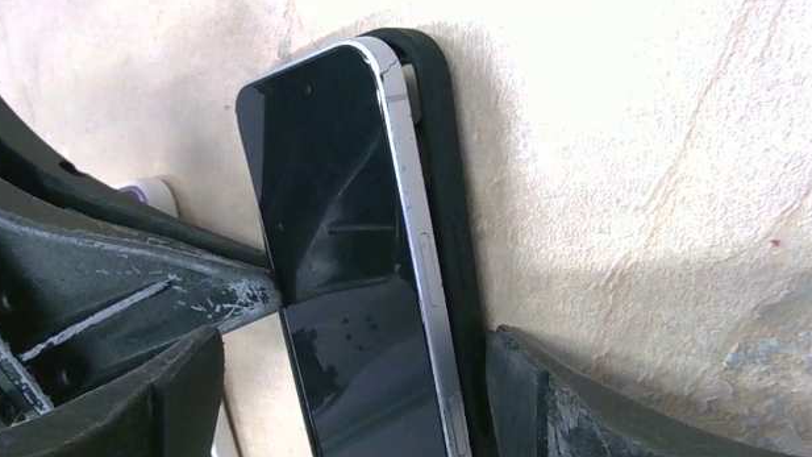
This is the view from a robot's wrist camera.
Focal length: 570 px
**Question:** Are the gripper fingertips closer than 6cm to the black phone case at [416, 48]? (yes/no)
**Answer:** no

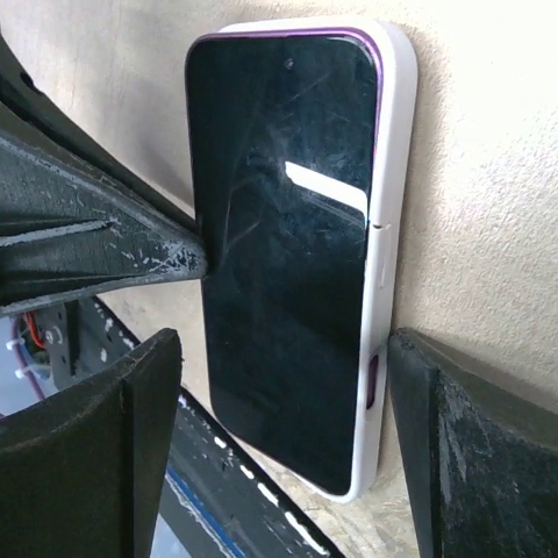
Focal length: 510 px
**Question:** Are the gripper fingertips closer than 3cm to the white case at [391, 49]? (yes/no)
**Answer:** no

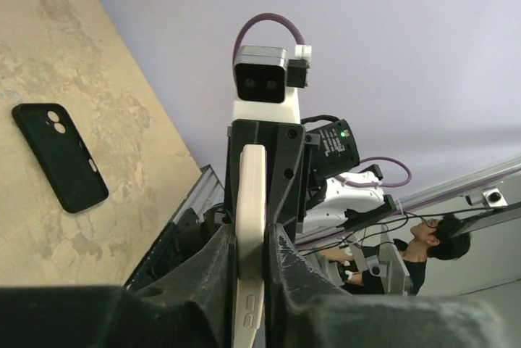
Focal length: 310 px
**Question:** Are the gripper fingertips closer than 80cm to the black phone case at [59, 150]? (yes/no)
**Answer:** yes

